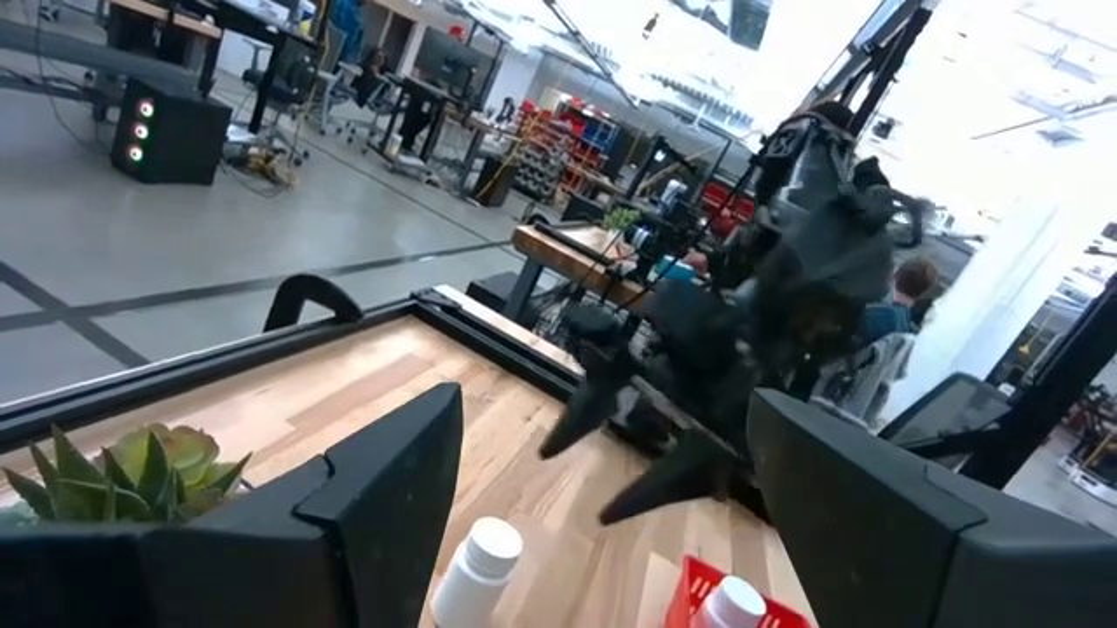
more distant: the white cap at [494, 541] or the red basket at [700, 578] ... the red basket
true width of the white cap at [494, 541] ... 34 millimetres
